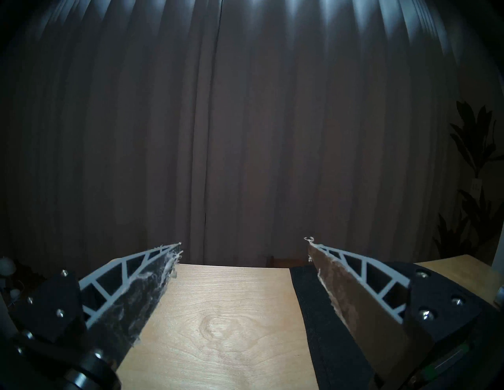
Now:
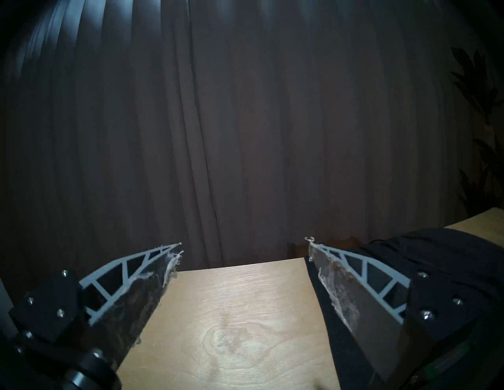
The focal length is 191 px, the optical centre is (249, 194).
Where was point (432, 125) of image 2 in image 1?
[420, 170]
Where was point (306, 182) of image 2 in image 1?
[295, 201]
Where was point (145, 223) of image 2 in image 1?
[134, 211]
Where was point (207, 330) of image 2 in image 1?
[203, 317]
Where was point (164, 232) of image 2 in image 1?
[152, 223]
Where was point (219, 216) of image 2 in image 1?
[208, 217]
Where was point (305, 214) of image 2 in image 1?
[289, 231]
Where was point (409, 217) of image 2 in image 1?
[383, 250]
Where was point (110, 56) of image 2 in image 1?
[134, 42]
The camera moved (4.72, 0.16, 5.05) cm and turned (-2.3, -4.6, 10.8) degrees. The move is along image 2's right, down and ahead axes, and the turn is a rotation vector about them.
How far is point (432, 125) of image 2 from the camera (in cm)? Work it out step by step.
In image 1: (420, 170)
Lens distortion: too large to triangulate
Depth by eye ≈ 92.2 cm
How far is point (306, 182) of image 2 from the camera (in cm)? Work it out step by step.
In image 1: (295, 201)
Lens distortion: small
Without the rotation = (295, 201) rotated by (2.3, 4.6, -10.8) degrees = (311, 183)
Disparity in x = 311 − 306 = 5 px, too small to triangulate
Depth by eye ≈ 105.7 cm
